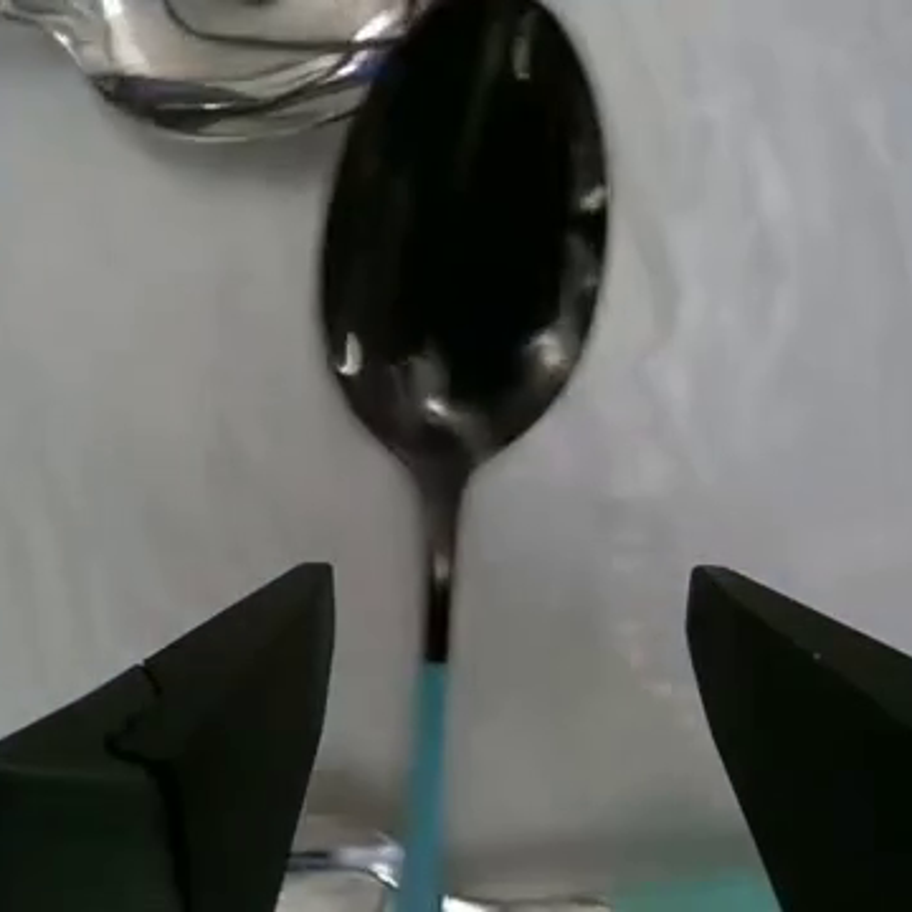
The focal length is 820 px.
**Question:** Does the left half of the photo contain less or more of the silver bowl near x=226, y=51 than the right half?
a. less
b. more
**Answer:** b

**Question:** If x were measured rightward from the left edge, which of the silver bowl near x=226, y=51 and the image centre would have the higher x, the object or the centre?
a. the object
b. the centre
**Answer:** b

